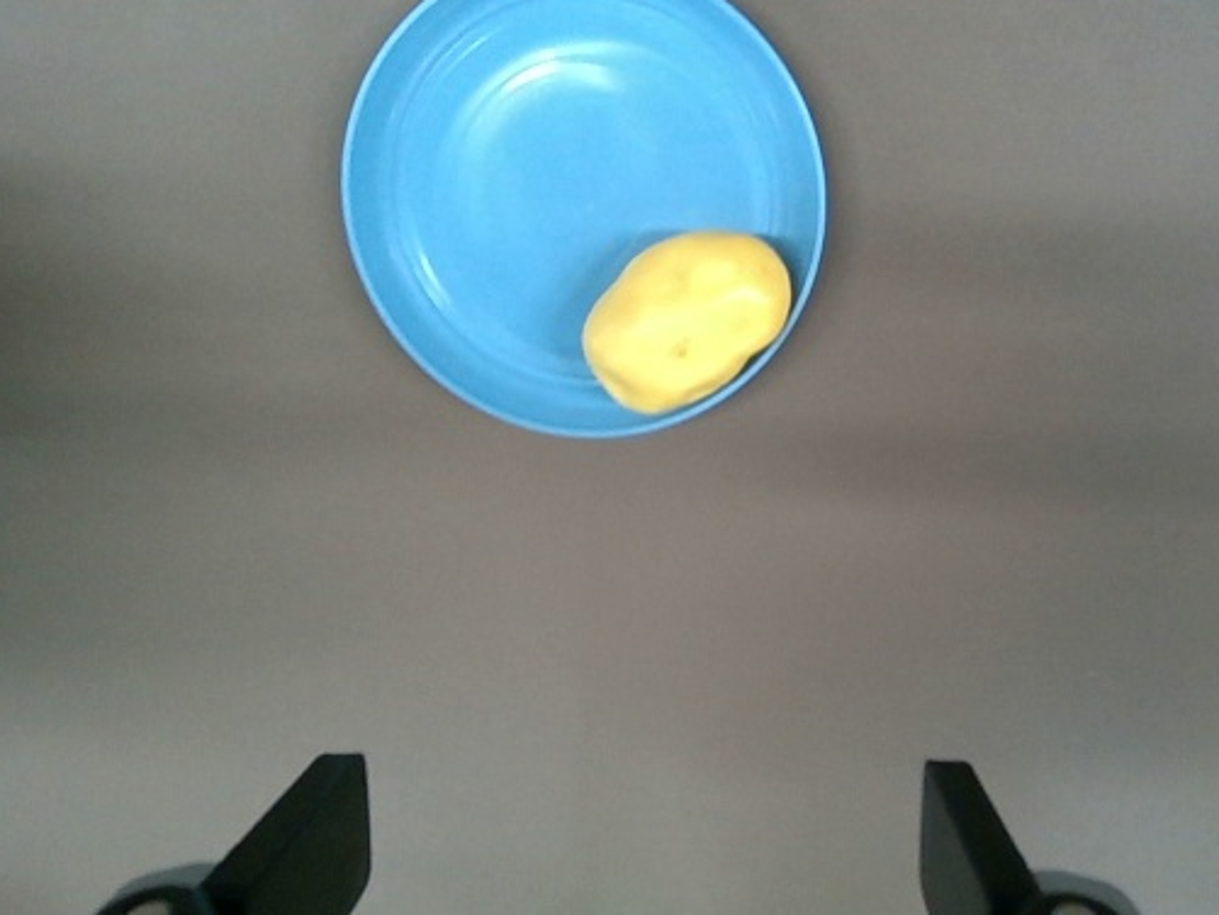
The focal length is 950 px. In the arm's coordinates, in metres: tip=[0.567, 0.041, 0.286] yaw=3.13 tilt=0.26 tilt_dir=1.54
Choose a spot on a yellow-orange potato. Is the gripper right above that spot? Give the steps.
Yellow-orange potato: at (687, 320)
Going straight down, the gripper lands at: (685, 369)
Gap right in the picture ≈ 0.001 m
Gap up in the picture ≈ 0.021 m
Picture right, in the arm's axes = (cos(yaw), sin(yaw)) = (cos(3.13), sin(3.13)) = (-1.000, 0.012)
Picture up, in the arm's axes = (-sin(yaw), cos(yaw)) = (-0.012, -1.000)
Move = gap right × picture right + gap up × picture up = 0.001 × (-1.000, 0.012) + 0.021 × (-0.012, -1.000) = (-0.001, -0.021) m
Goal = tip + move = (0.567, 0.041) + (-0.001, -0.021) = (0.566, 0.020) m
Length of the move = √((-0.001)² + (-0.021)²) = 0.021 m
Lined up (within 0.02 m)? 0.021 ≥ 0.02, so no
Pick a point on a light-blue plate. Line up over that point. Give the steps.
Light-blue plate: at (519, 166)
Going straight down, the gripper lands at: (685, 369)
Gap right in the picture ≈ -0.070 m
Gap up in the picture ≈ 0.078 m
Picture right, in the arm's axes = (cos(yaw), sin(yaw)) = (cos(3.13), sin(3.13)) = (-1.000, 0.012)
Picture up, in the arm's axes = (-sin(yaw), cos(yaw)) = (-0.012, -1.000)
Move = gap right × picture right + gap up × picture up = -0.070 × (-1.000, 0.012) + 0.078 × (-0.012, -1.000) = (0.069, -0.079) m
Goal = tip + move = (0.567, 0.041) + (0.069, -0.079) = (0.636, -0.038) m
Length of the move = √(0.069² + (-0.079)²) = 0.105 m
Already lined up (within 0.02 m)? 0.105 ≥ 0.02, so no
